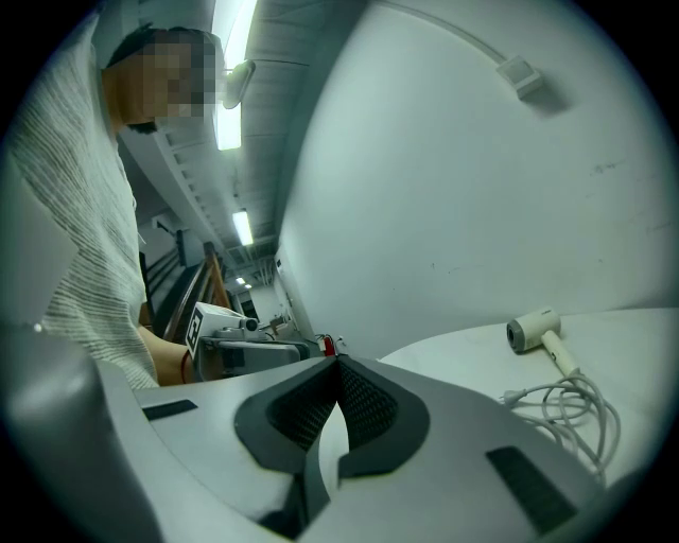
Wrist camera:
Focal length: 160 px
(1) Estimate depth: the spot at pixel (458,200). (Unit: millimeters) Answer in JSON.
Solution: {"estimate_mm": 394}
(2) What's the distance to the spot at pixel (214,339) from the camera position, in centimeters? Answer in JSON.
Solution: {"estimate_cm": 15.3}
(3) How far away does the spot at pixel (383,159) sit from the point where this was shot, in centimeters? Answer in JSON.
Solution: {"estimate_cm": 56.9}
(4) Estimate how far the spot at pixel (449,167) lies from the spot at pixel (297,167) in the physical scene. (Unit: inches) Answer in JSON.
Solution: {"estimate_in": 52.2}
